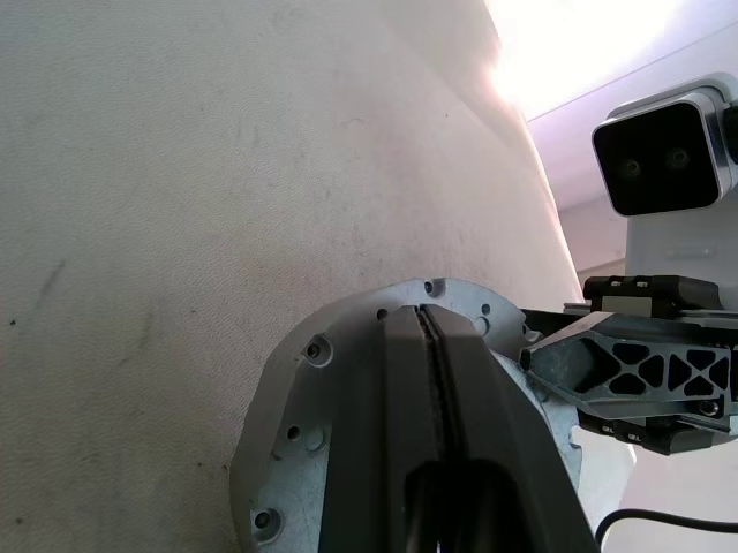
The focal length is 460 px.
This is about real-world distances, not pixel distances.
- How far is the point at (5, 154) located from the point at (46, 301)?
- I get 3.4 cm.
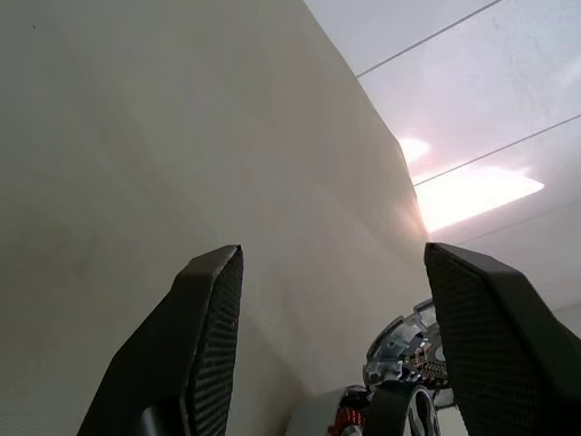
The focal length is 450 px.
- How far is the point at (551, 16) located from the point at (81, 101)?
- I get 74.2 cm.
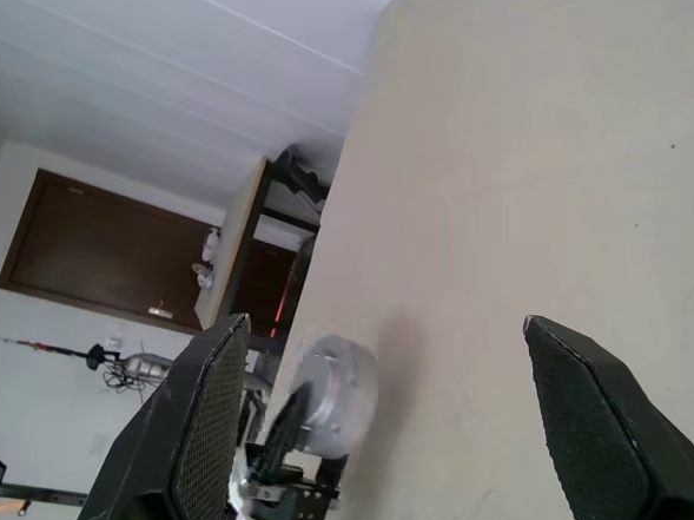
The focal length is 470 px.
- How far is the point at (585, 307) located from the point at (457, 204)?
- I get 16.1 cm.
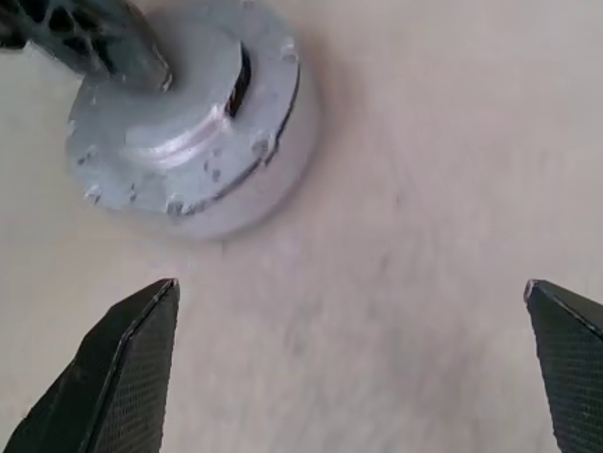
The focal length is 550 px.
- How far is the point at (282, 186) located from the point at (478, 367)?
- I get 8.3 cm.
